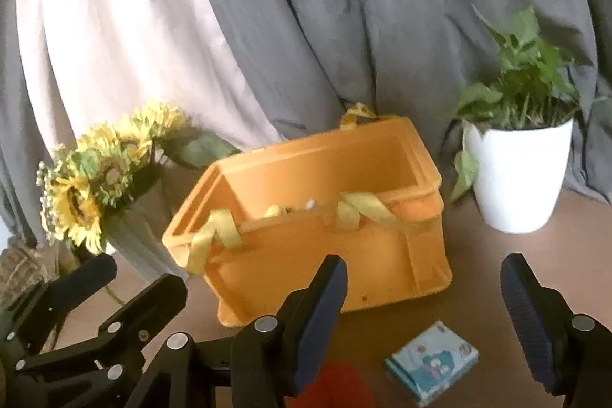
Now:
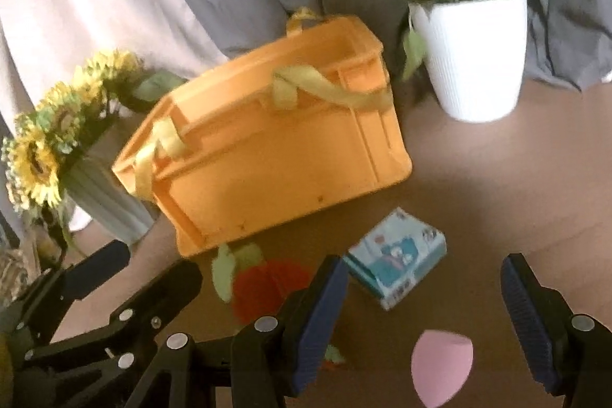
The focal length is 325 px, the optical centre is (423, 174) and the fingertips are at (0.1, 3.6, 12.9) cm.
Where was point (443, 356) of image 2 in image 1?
out of view
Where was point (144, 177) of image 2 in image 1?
[197, 258]
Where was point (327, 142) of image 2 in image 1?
[378, 254]
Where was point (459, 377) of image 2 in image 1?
out of view
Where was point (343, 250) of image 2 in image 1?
[387, 355]
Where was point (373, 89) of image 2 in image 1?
[427, 218]
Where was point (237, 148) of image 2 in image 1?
[293, 250]
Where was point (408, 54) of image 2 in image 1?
[460, 174]
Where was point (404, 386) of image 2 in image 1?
out of view
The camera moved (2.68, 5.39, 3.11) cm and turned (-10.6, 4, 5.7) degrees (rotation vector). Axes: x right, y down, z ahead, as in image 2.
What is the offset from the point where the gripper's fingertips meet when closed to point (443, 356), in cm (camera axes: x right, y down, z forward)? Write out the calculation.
Match in image 1: out of view, so can't triangulate
Depth by eye ≈ 17.2 cm
Right of the camera ≈ 1.2 cm
Down from the camera ≈ 10.9 cm
Offset = (right, down, depth) - fingertips = (1.2, 10.9, 17.2) - (0.1, 3.6, 12.9) = (1.1, 7.3, 4.3) cm
Between the fingers? no
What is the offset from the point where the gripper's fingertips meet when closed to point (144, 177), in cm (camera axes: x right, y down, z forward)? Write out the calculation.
Match in image 1: (197, 258)
Lens distortion: too large to triangulate
Depth by eye ≈ 21.2 cm
Right of the camera ≈ -25.2 cm
Down from the camera ≈ 0.3 cm
Offset = (right, down, depth) - fingertips = (-25.2, 0.3, 21.2) - (0.1, 3.6, 12.9) = (-25.3, -3.3, 8.3) cm
Between the fingers? no
